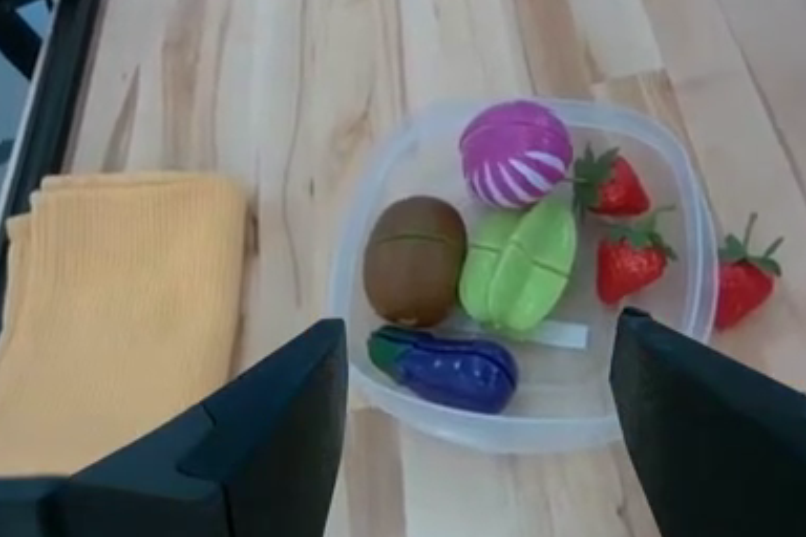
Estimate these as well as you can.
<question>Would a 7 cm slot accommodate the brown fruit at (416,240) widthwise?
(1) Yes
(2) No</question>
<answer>1</answer>
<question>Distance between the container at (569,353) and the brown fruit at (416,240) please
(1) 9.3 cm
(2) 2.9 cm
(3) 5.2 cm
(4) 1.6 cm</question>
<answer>1</answer>
